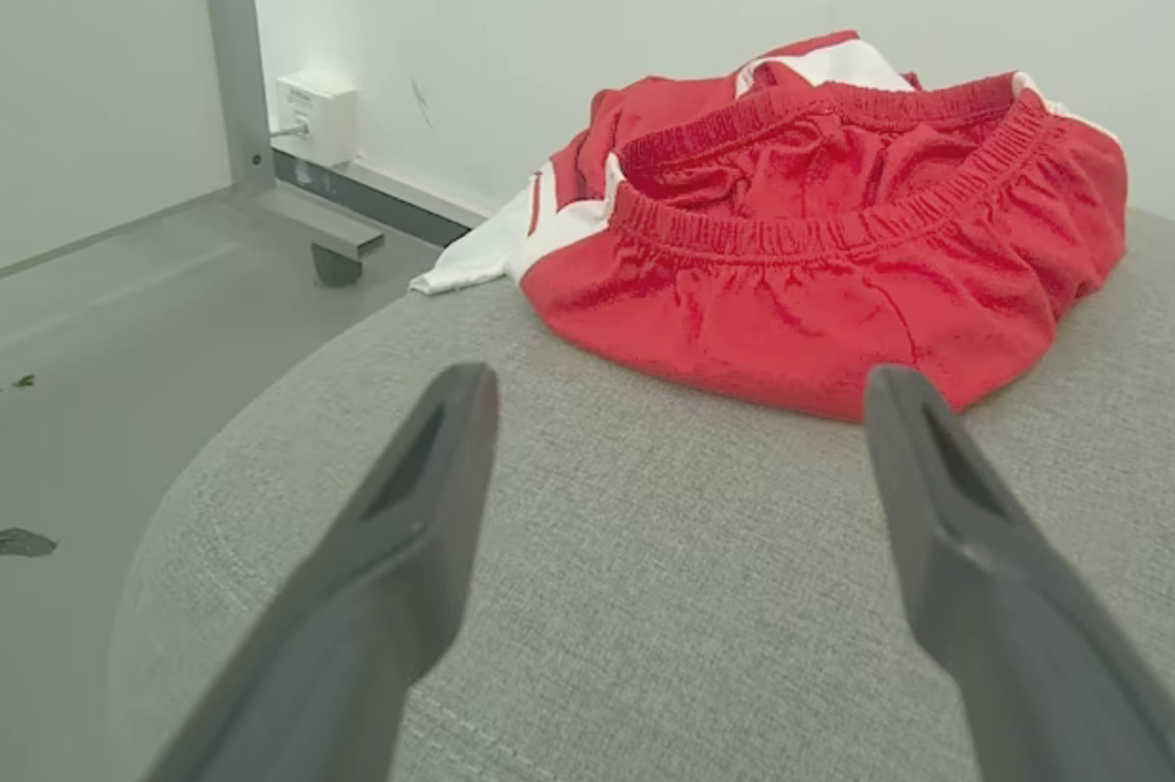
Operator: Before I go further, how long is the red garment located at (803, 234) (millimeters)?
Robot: 238
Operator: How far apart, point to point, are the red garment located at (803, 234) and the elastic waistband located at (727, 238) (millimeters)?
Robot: 28
